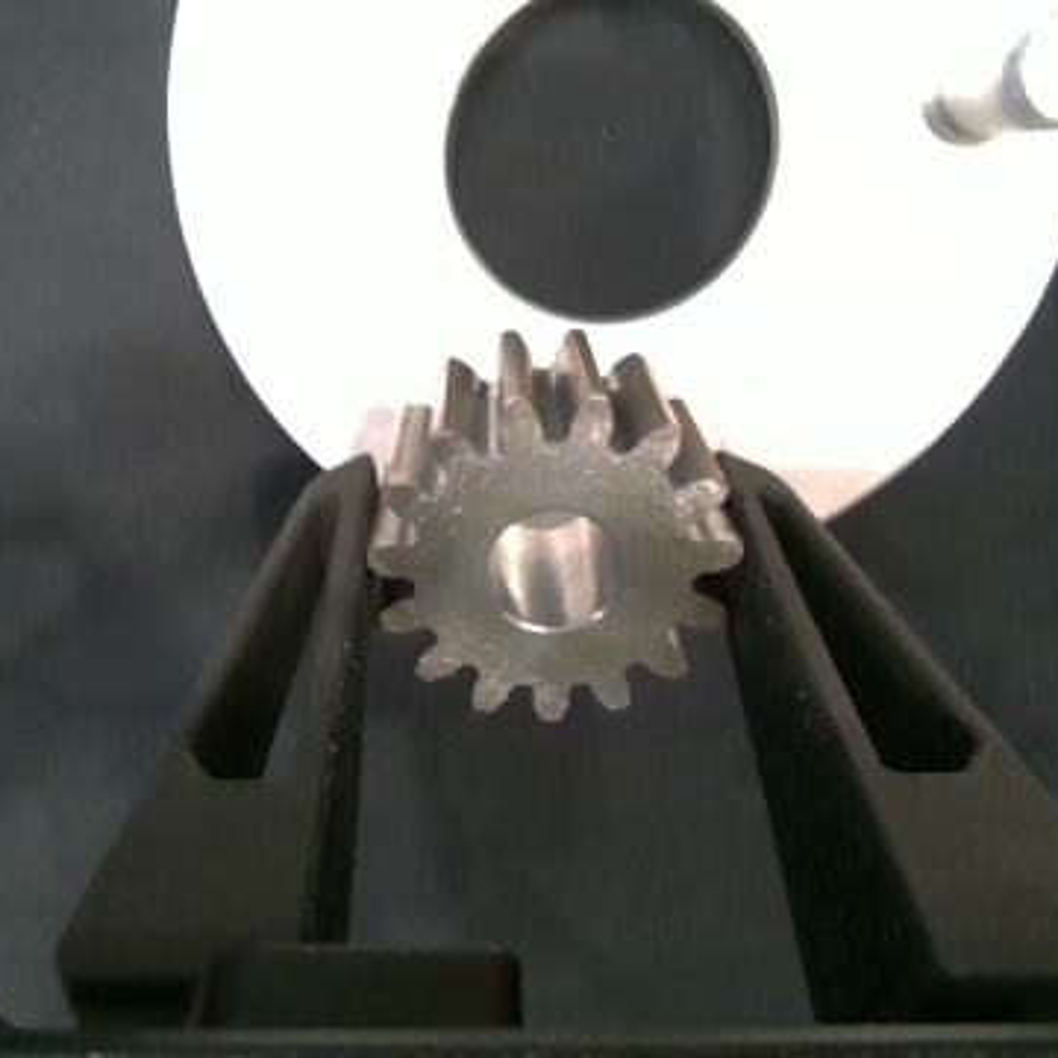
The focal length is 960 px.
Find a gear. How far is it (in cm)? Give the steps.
Position in the image: (551, 530)
Edges: (382, 497), (739, 556)
Size in the image = √((739 − 382)² + (556 − 497)²) = 362 px
True size ≈ 4.0 cm
Distance = focal length × true size / size in the image = 960 × 4.0 / 362 = 10.6 cm
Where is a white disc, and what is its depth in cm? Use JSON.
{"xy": [839, 342], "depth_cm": 14.9}
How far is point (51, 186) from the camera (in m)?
0.164
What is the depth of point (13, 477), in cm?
18.4
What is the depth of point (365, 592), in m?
0.106
